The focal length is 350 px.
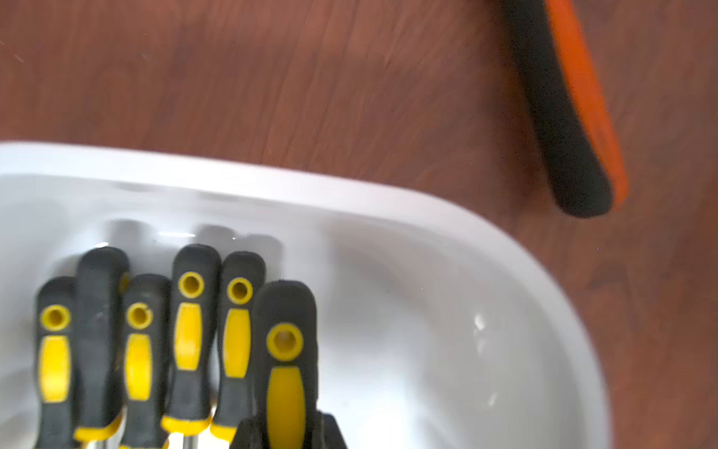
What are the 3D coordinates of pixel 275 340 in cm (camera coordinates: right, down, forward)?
(-2.0, 2.6, 8.1)

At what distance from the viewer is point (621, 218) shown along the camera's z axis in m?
0.150

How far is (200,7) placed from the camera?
4.63 inches

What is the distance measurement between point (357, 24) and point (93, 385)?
145mm

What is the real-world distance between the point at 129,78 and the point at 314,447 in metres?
0.123

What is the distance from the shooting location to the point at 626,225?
0.150 meters

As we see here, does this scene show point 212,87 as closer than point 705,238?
Yes

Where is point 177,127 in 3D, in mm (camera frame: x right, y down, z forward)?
(-64, -32, 117)

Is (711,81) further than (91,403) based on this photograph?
Yes

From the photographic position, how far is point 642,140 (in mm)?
150

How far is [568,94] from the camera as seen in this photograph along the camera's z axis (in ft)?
0.394

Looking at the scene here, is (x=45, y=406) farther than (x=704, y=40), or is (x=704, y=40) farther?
(x=704, y=40)

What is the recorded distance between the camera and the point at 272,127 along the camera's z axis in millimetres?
124

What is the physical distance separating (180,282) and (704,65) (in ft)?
0.642

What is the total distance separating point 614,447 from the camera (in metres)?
0.153

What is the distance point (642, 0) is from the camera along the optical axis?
148mm

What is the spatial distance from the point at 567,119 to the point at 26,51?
178mm

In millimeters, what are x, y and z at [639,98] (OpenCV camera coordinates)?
(97, -41, 149)

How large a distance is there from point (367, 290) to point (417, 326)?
22 millimetres

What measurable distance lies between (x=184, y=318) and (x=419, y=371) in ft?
0.281

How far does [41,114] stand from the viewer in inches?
4.20
